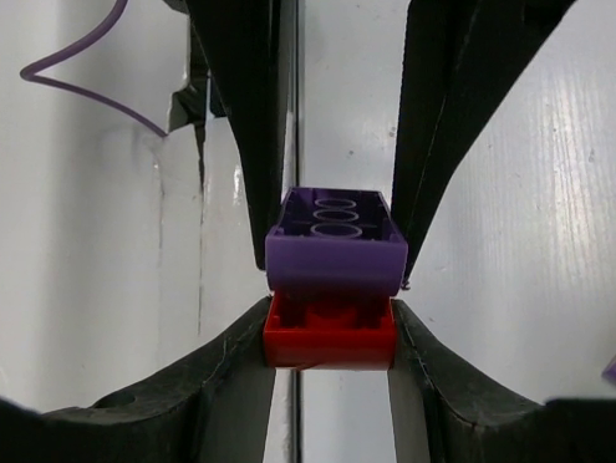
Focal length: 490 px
Q: What is the distance between the camera and the spot at (37, 156)?
A: 58.9 centimetres
Q: Which of the two, the spot at (280, 378) or the red brick near (329, 332), is further from the camera?
A: the spot at (280, 378)
Q: Compute the depth of the spot at (454, 224) in camera coordinates.
A: 38.7 centimetres
Q: how far away is the spot at (36, 30) from the camera in this shot
A: 62.9 centimetres
